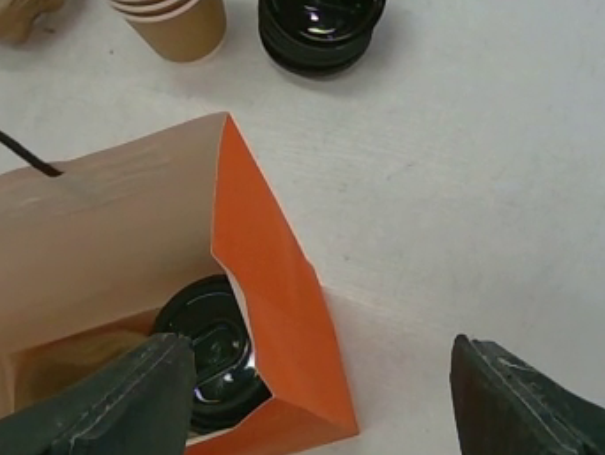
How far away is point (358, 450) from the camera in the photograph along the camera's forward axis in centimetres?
46.5

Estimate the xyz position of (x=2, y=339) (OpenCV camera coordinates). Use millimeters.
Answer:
(-170, 63, 398)

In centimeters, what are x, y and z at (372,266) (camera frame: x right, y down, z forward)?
(5.0, 2.8, 49.7)

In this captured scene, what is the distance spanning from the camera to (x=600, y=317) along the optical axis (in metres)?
0.466

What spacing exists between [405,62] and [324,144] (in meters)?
0.090

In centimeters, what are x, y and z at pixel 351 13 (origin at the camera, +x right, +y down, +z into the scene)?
(3.5, -15.2, 49.1)

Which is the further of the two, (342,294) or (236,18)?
(236,18)

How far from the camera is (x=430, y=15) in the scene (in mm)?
541

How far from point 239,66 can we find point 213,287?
237mm

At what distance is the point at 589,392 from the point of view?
0.454 m

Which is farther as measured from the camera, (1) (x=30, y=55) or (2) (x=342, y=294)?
(1) (x=30, y=55)

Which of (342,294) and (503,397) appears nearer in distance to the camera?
(503,397)

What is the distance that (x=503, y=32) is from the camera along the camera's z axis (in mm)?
529

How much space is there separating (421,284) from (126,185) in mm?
264

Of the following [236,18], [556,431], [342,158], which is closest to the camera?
[556,431]

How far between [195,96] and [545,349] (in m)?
0.322

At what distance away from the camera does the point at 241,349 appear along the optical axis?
1.191 feet

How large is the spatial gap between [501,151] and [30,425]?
461 millimetres

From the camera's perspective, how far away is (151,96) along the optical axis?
0.556 meters

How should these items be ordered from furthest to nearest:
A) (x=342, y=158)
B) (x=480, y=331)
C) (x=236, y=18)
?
(x=236, y=18) → (x=342, y=158) → (x=480, y=331)

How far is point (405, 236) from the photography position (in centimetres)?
49.9

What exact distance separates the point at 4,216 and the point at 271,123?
283mm

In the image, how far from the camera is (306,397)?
0.928 ft
